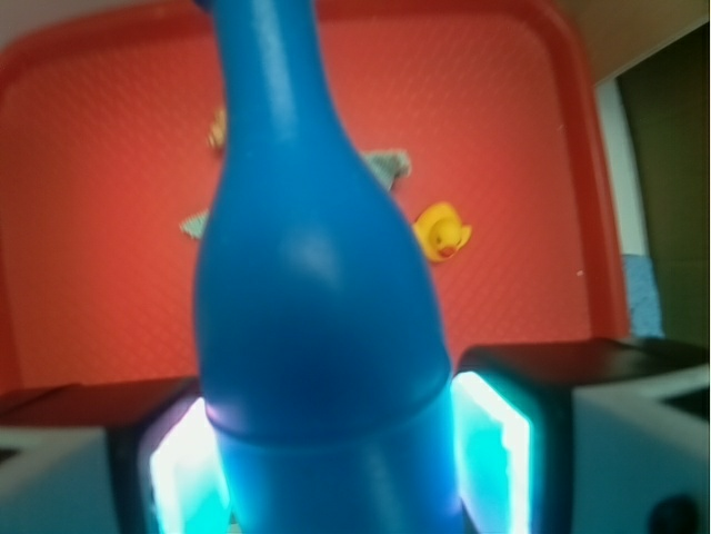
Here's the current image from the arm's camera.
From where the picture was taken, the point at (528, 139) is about 23.5 cm away.
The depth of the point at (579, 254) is 23.9 cm.
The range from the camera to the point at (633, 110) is 24.3 cm.
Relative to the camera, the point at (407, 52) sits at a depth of 22.7 cm.
